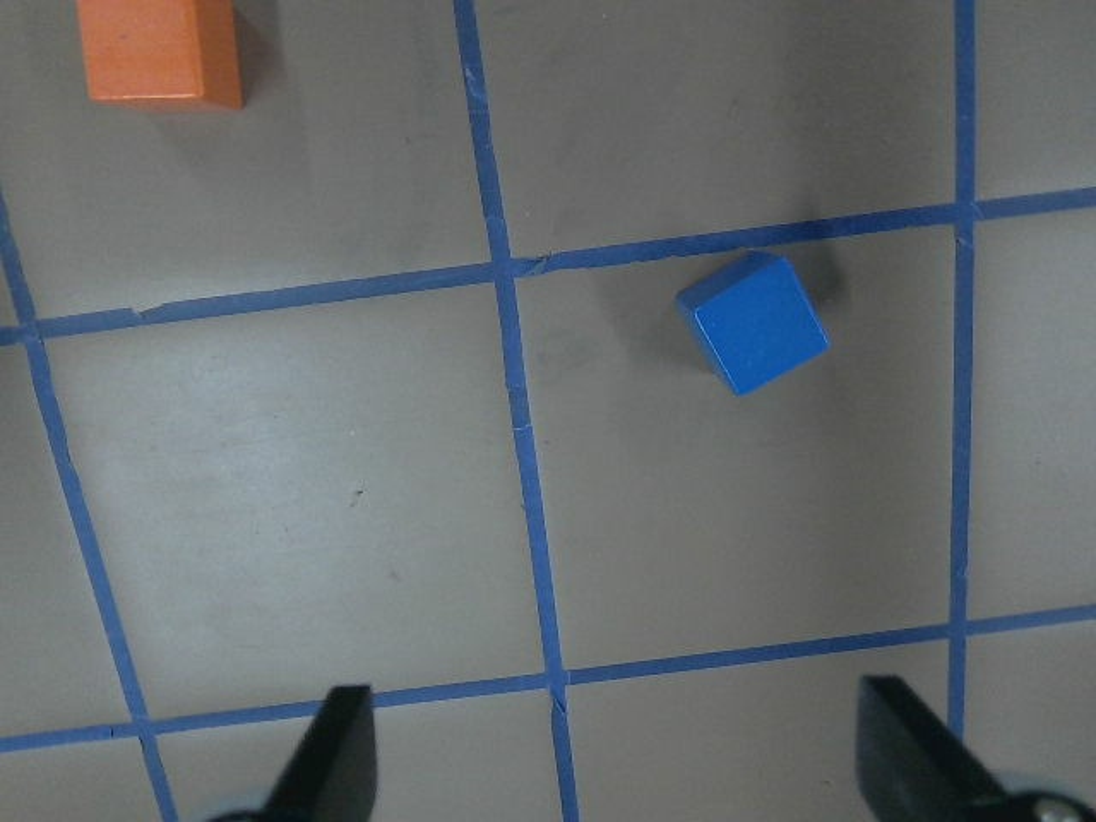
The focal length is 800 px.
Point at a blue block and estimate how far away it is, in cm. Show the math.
Location: (750, 317)
Endpoints: (703, 348), (803, 293)
Span in the image = √((803 - 703)² + (348 - 293)²) = 114 px
Actual span ≈ 5.1 cm
Depth = focal length · actual span / span in the image = 800 · 5.1 / 114 = 35.8 cm
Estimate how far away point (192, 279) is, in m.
0.404
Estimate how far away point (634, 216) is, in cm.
40.1
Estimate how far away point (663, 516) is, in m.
0.443
